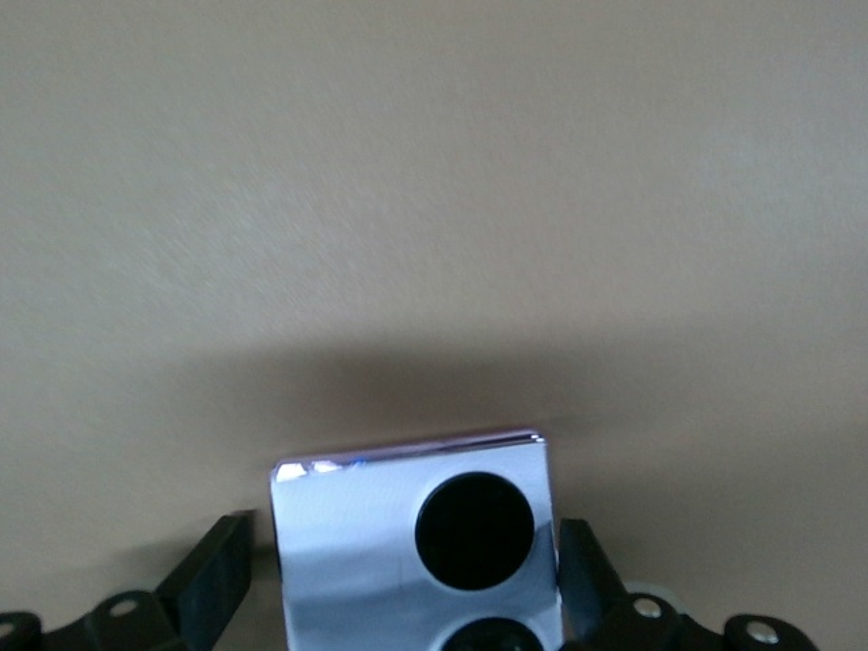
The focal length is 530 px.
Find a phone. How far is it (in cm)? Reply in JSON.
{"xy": [417, 548], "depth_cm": 14.2}
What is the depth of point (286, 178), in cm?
14.7
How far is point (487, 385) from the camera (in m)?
0.15
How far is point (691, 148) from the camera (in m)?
0.16
